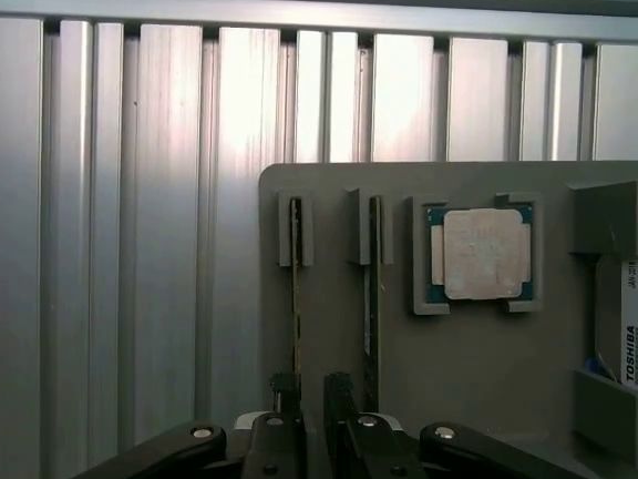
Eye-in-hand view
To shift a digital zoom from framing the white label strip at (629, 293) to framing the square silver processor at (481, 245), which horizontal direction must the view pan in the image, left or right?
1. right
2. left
2.
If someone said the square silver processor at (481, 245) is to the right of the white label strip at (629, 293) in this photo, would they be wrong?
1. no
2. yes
2.
